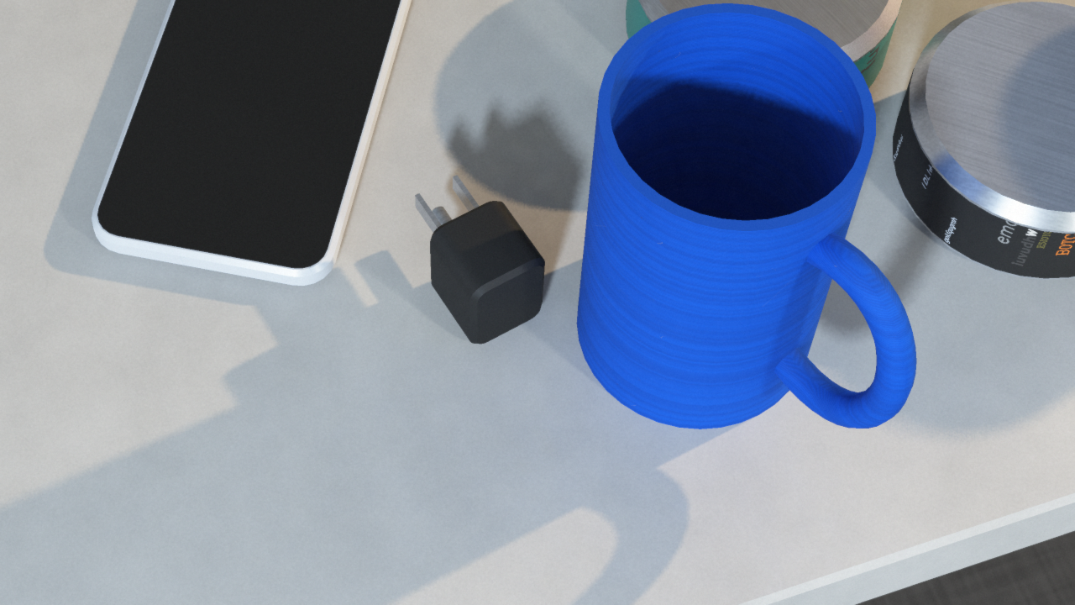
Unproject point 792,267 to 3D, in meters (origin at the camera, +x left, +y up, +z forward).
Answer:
(-0.064, 0.009, 0.481)

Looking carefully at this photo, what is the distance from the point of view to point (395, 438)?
1.793 feet

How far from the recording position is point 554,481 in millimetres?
541

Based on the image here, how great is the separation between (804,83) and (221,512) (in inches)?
7.80

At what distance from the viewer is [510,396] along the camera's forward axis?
1.819ft

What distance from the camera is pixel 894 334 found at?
0.473 meters

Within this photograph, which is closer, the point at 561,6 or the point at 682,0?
the point at 682,0

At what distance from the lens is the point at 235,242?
0.568m

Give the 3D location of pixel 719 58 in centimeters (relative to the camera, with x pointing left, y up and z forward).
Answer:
(-4.8, 6.5, 50.9)

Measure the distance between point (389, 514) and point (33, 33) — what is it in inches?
8.07

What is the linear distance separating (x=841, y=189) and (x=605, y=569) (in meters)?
0.131

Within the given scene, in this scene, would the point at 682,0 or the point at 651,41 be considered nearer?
the point at 651,41

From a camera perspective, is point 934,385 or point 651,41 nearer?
point 651,41

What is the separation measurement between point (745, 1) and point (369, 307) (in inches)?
5.81

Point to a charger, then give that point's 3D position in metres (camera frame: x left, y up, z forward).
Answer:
(483, 266), at (0.015, 0.010, 0.538)

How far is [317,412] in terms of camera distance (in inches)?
21.65

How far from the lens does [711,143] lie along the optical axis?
54.3 centimetres

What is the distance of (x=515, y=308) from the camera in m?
0.554
